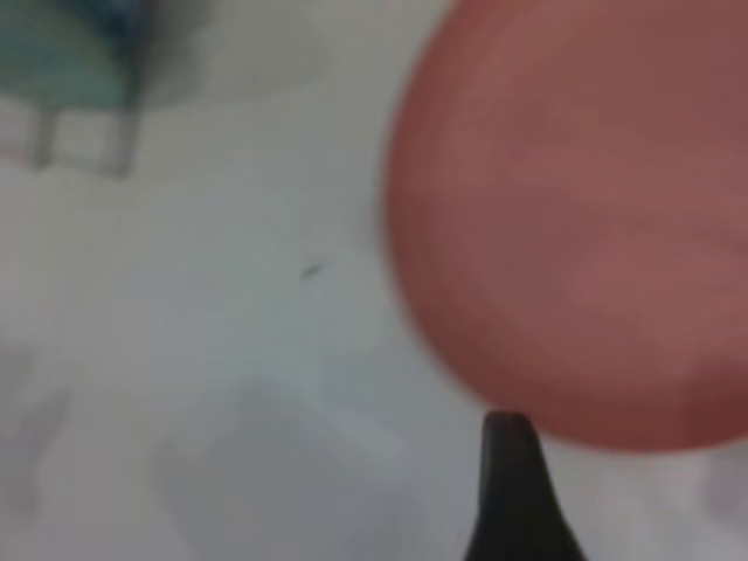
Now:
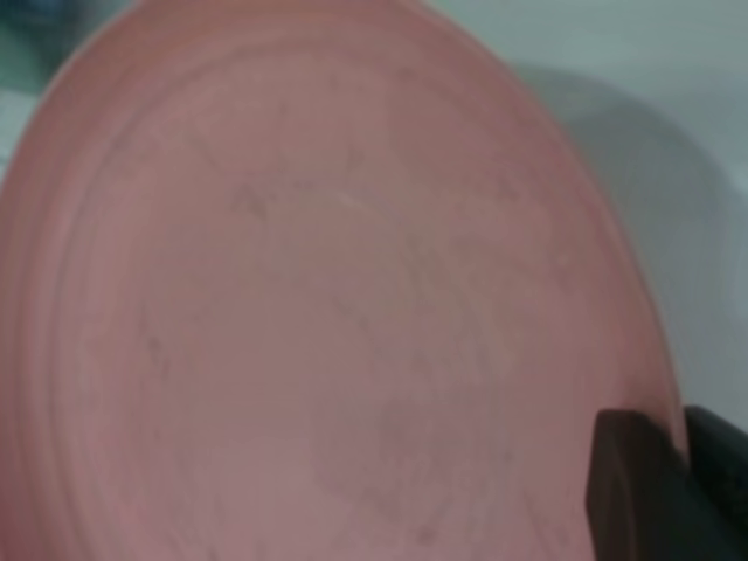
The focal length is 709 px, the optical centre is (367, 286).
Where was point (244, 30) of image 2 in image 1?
out of view
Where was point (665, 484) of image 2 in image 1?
on the gripper
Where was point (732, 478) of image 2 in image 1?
on the gripper
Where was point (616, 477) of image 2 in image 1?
on the gripper
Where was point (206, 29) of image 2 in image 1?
out of view
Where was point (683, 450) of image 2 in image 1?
on the gripper
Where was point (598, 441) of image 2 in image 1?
on the gripper
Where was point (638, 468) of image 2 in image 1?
on the gripper
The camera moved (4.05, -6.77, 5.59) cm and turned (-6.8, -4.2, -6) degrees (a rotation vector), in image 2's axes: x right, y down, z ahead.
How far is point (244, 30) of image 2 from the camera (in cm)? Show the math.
Same point in image 1: out of view, so can't triangulate
Estimated depth ≈ 17.2 cm
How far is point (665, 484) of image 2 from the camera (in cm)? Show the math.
Same point in image 1: it moves with the camera, so can't triangulate
Estimated depth ≈ 9.8 cm
